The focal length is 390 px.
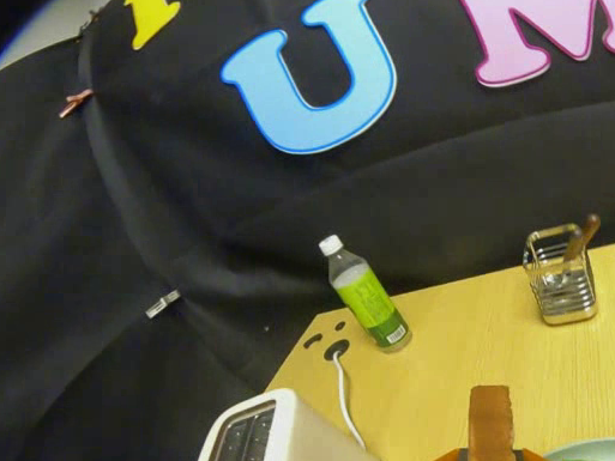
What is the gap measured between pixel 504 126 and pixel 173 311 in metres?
0.946

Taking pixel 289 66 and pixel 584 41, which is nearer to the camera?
pixel 584 41

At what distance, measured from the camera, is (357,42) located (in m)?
0.606

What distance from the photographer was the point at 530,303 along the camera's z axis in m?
0.464

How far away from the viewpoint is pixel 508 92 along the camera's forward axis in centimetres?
51.7

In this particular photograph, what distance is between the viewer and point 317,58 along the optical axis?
0.655 metres

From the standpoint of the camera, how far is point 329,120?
27.25 inches

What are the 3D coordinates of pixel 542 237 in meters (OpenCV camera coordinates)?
(0.303, 0.004, 0.447)

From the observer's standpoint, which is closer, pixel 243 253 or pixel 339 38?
pixel 339 38

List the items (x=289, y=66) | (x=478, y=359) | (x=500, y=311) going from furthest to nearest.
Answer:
1. (x=289, y=66)
2. (x=500, y=311)
3. (x=478, y=359)

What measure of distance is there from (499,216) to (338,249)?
282 mm

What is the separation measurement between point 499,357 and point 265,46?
0.739 metres

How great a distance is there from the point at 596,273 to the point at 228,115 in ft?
2.529

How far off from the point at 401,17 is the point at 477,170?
335mm

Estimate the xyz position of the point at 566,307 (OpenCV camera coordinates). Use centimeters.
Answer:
(30.4, 10.1, 38.3)

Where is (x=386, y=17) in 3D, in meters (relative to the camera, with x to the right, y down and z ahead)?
(0.075, -0.408, 0.564)

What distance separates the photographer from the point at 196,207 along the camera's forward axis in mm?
965

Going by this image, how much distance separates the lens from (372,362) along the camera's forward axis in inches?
21.33

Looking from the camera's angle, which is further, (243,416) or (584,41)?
(584,41)

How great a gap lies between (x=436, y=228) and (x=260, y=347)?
64.8 cm

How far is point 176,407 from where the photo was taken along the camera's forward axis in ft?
3.032

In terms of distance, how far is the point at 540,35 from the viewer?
0.456m

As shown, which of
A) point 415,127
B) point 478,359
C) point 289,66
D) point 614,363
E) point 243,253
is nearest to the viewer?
point 614,363
